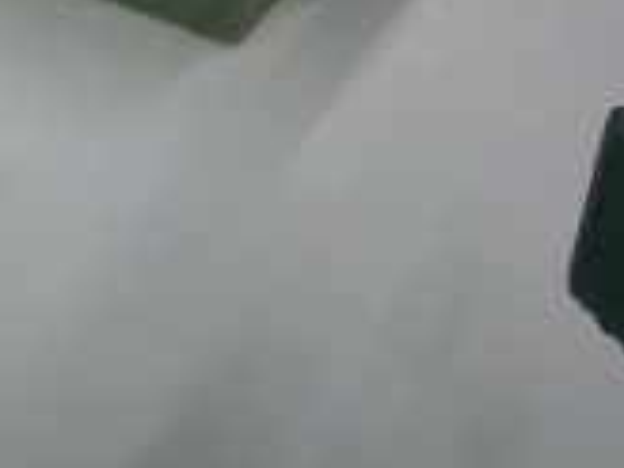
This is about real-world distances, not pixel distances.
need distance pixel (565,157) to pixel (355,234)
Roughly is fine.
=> ~0.04 metres
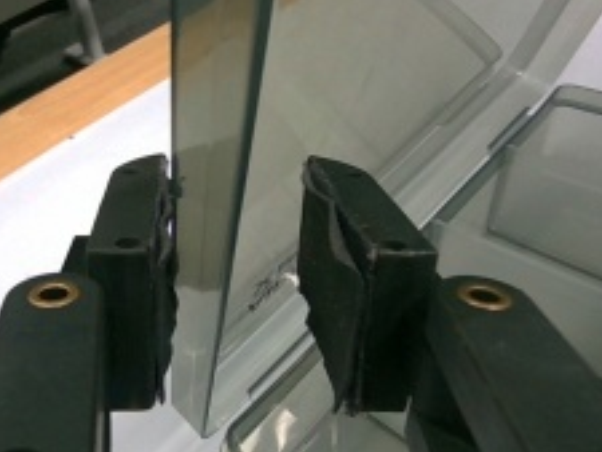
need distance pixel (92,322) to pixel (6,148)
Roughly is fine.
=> ~0.33 metres
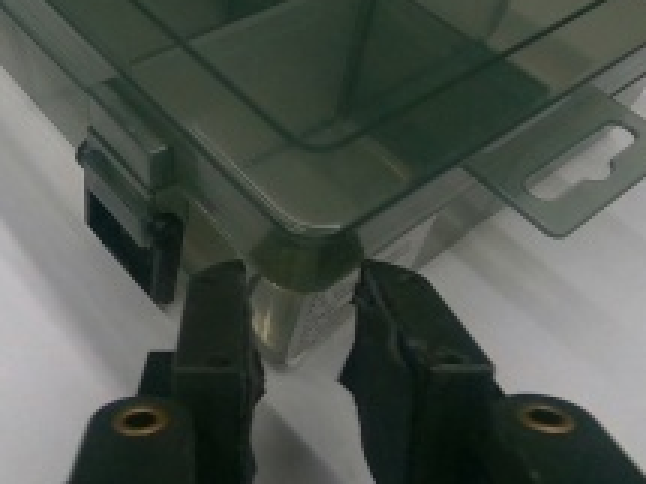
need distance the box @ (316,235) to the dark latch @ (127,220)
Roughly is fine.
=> ~0.03 metres
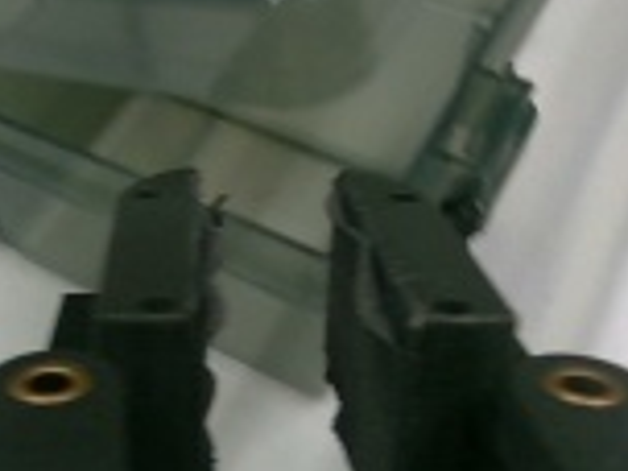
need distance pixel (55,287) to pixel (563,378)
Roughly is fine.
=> ~0.10 metres
